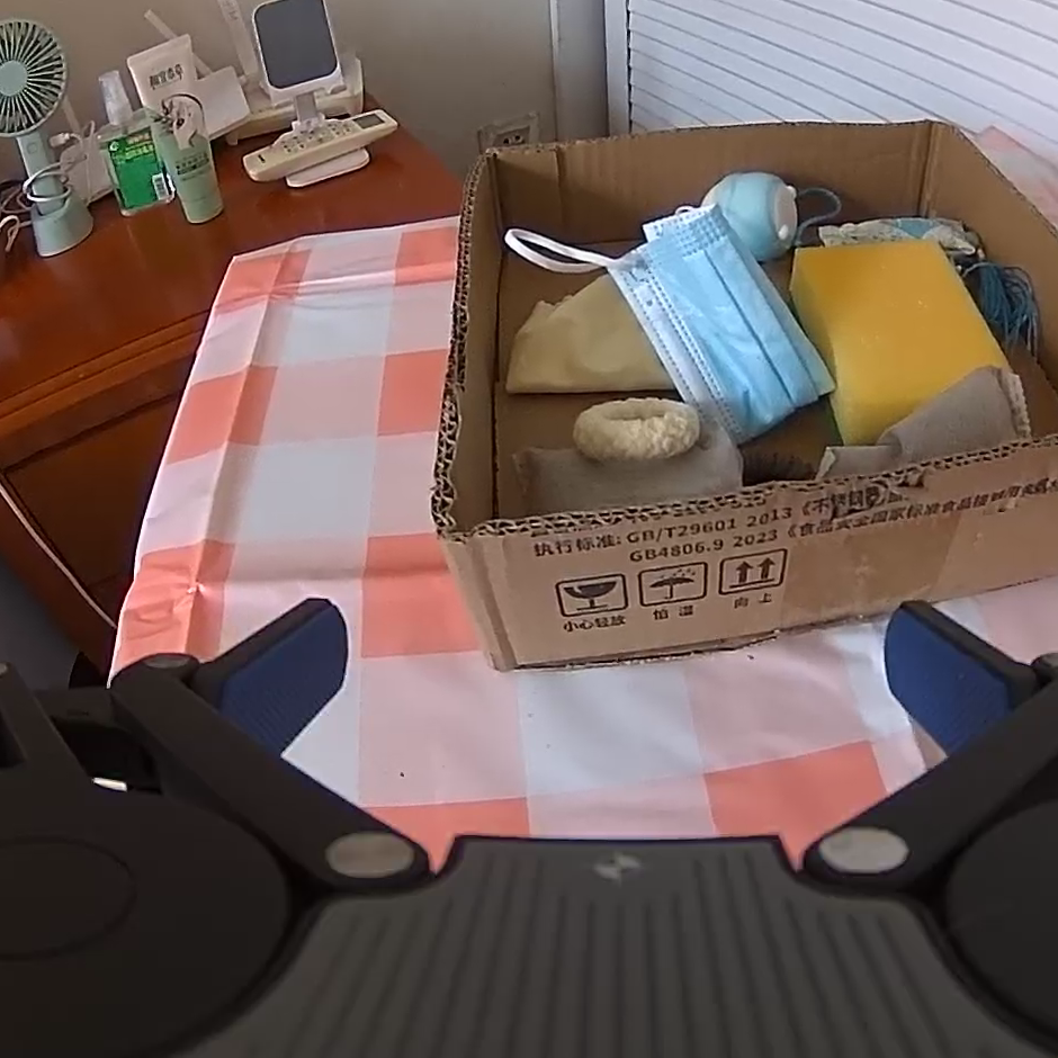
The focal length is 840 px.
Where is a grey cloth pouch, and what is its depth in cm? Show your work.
Pixel: (627, 471)
Edges: (522, 485), (739, 456)
Size in the image = √((739 - 522)² + (485 - 456)²) = 219 px
Actual size ≈ 7.7 cm
Distance from the camera = focal length × actual size / size in the image = 840 × 7.7 / 219 = 29.5 cm
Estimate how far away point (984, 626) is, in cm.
26.8
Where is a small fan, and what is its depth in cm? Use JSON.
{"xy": [14, 71], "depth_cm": 51.7}
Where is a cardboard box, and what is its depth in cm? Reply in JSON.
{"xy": [852, 555], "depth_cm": 24.1}
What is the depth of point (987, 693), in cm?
9.6
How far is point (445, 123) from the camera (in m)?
0.979
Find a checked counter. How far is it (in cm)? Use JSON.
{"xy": [357, 386], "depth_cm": 37.5}
